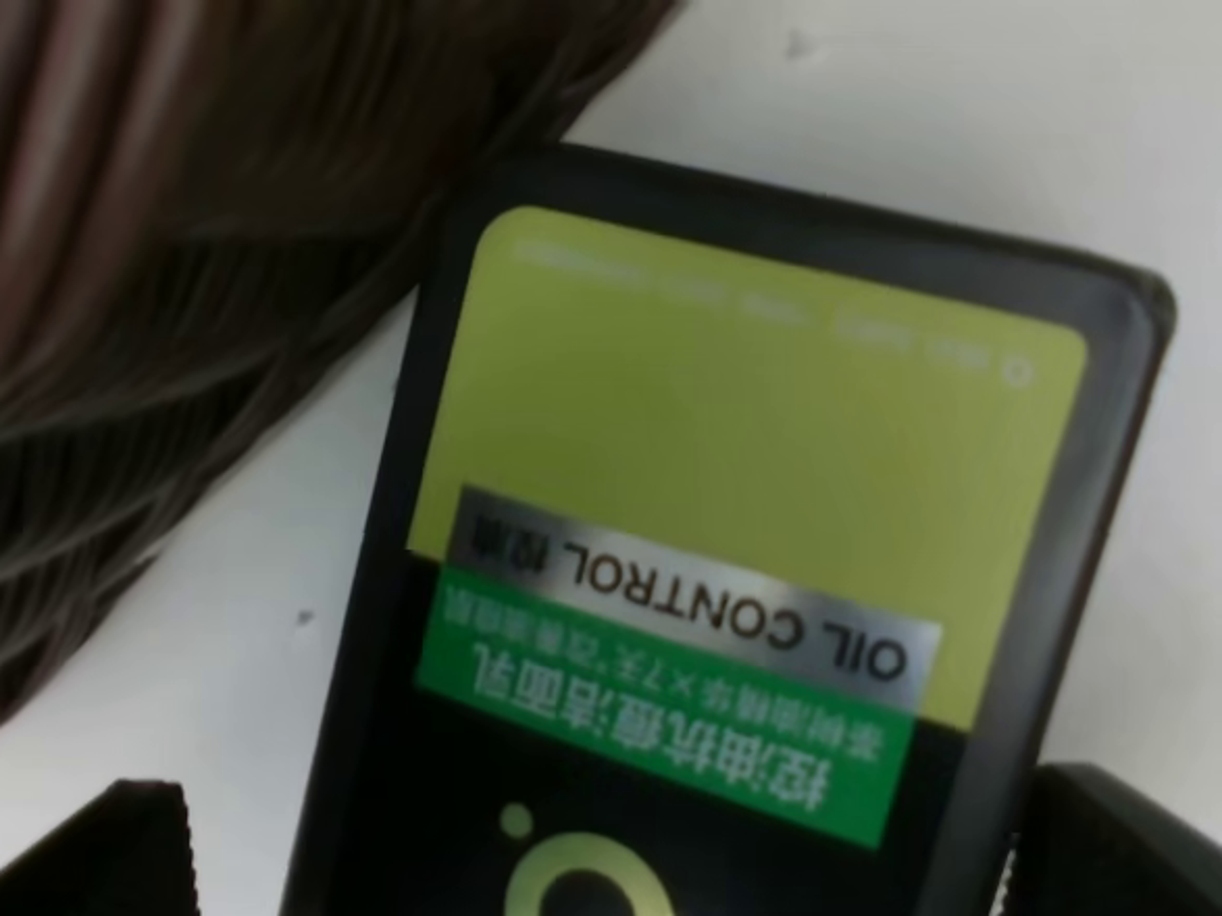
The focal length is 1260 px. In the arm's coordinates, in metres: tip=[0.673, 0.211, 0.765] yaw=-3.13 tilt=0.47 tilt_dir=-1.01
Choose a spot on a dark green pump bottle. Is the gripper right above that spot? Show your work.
Dark green pump bottle: at (723, 542)
Spot straight below the gripper: (600, 813)
Offset right in the image ≈ 0.015 m
Offset up in the image ≈ 0.027 m
Image right, in the arm's axes = (cos(yaw), sin(yaw)) = (cos(-3.13), sin(-3.13)) = (-1.000, -0.012)
Image up, in the arm's axes = (-sin(yaw), cos(yaw)) = (0.012, -1.000)
Move = offset right × image right + offset up × image up = 0.015 × (-1.000, -0.012) + 0.027 × (0.012, -1.000) = (-0.015, -0.027) m
Goal = tip + move = (0.673, 0.211) + (-0.015, -0.027) = (0.658, 0.184) m
Distance to move = √((-0.015)² + (-0.027)²) = 0.031 m
Lined up (within 0.02 m)? 0.031 ≥ 0.02, so no
